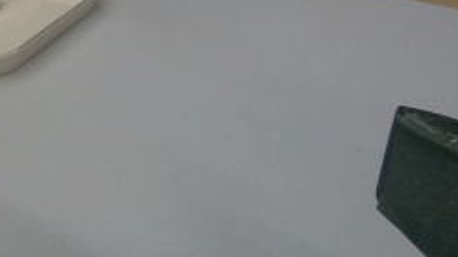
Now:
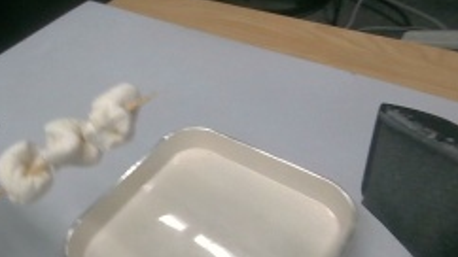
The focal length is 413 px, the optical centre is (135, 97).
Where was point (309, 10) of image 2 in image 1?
out of view
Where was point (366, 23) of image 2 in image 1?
hidden
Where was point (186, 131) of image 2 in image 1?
out of view
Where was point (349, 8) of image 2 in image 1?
out of view
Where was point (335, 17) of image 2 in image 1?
out of view
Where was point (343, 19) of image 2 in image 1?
out of view
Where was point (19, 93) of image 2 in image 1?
out of view
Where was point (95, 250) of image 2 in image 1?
out of view
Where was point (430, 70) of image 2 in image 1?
out of view
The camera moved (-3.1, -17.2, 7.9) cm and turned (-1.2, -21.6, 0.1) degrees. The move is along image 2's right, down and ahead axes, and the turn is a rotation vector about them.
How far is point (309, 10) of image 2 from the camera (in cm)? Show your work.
Same point in image 1: out of view, so can't triangulate
Estimated depth ~ 160.3 cm
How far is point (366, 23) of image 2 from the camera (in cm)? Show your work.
Same point in image 1: hidden, so can't triangulate
Estimated depth ~ 147.2 cm
